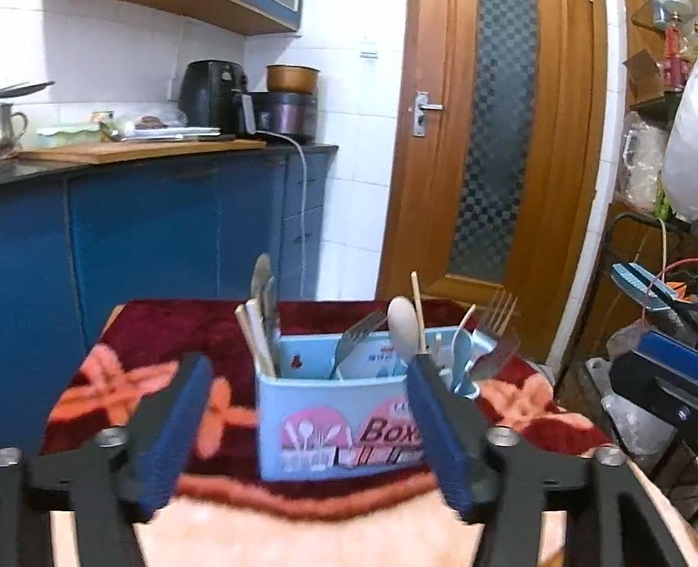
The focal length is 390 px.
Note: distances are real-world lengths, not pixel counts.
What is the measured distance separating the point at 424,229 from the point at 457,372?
1.250m

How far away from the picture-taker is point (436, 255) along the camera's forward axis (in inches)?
62.31

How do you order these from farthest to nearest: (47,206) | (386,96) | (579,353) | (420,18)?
(386,96) → (420,18) → (579,353) → (47,206)

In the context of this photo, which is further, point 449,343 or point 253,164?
point 253,164

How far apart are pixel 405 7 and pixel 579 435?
1634mm

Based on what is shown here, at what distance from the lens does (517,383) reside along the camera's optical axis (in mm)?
452

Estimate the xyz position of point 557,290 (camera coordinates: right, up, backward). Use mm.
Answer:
(905, -41, -1502)

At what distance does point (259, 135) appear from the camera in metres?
1.356

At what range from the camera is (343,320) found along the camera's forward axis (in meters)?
0.570

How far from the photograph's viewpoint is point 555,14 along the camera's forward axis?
1.111m

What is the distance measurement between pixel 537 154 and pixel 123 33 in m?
1.610

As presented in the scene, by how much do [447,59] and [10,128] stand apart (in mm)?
1496

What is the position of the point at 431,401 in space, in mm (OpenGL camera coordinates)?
(22, -31, -96)

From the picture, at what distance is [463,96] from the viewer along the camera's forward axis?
4.368 feet

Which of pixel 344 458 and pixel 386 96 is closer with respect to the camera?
pixel 344 458

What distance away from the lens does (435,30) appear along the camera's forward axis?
1.252 metres

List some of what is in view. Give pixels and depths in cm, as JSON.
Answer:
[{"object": "wooden door", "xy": [493, 125], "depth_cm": 135.6}, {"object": "red-and-orange blanket", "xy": [321, 532], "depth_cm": 24.6}]

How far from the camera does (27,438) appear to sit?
0.530 metres
